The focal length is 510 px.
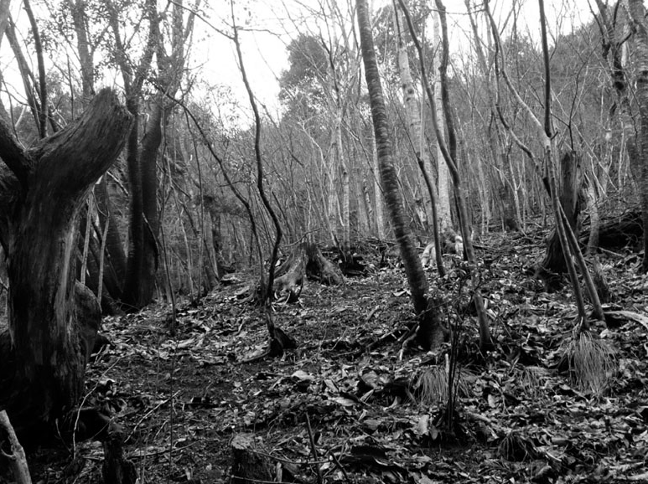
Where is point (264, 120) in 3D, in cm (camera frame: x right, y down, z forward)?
(-237, -491, 2040)

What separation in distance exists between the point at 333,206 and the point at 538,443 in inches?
504

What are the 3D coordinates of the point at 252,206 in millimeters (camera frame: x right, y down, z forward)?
(-2491, -1269, 18038)

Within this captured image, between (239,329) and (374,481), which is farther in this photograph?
(239,329)

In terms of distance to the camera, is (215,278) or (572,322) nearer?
(572,322)

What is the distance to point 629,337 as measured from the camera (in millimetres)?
4969

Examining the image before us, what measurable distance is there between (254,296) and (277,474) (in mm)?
6251

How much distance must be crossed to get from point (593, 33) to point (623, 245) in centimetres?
987

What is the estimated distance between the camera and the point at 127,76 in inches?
355

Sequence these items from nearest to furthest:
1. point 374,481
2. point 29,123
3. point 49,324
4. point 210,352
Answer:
1. point 374,481
2. point 49,324
3. point 210,352
4. point 29,123

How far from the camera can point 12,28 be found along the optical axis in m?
7.27

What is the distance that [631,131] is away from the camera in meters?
12.8

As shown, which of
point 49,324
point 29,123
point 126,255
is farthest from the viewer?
point 29,123

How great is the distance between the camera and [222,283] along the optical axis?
1259 cm

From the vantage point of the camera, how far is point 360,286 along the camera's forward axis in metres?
9.82

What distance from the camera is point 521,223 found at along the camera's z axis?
15498 mm

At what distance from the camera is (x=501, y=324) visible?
18.2 feet

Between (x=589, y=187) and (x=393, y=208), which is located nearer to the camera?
(x=393, y=208)

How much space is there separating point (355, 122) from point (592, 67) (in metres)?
7.86

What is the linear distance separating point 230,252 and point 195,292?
10139mm

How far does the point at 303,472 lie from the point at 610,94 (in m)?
17.1

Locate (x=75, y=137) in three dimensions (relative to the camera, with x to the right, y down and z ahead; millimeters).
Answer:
(-1959, -828, 4120)

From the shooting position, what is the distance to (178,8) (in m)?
9.25
